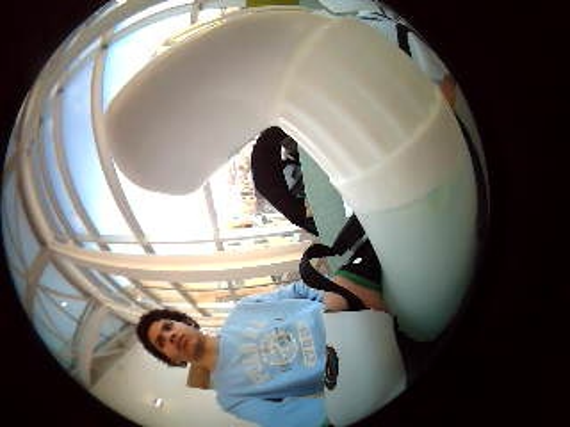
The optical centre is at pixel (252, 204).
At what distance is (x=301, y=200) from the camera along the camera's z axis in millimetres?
719

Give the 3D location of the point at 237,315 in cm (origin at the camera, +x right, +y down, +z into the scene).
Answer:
(-6.3, 46.6, 47.1)

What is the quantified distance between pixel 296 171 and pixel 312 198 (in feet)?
0.788

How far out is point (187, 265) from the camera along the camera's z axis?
4.753 ft

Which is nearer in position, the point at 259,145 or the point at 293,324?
the point at 293,324

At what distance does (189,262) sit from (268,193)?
136.5 centimetres

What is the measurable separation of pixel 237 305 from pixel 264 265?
2.924 ft

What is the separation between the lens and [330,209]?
0.304 metres

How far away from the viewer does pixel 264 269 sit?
4.550ft

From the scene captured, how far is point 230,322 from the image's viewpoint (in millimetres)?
451

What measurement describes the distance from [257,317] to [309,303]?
200 millimetres

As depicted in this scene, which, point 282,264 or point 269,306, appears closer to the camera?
point 269,306

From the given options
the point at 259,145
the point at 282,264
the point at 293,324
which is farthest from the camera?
the point at 282,264

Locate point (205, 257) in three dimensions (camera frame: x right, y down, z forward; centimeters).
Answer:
(-56.3, 63.4, 153.7)

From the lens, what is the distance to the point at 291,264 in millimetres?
1380

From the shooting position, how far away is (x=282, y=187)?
755 mm

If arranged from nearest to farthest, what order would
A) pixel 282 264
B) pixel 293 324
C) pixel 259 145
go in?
pixel 293 324
pixel 259 145
pixel 282 264

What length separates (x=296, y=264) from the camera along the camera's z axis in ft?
4.531

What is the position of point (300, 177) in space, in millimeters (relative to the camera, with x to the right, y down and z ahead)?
(199, -115, 557)

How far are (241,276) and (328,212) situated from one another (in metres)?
1.381

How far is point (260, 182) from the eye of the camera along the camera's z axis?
0.773 metres

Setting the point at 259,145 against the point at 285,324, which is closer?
the point at 285,324

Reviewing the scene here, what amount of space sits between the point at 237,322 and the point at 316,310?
1.011ft
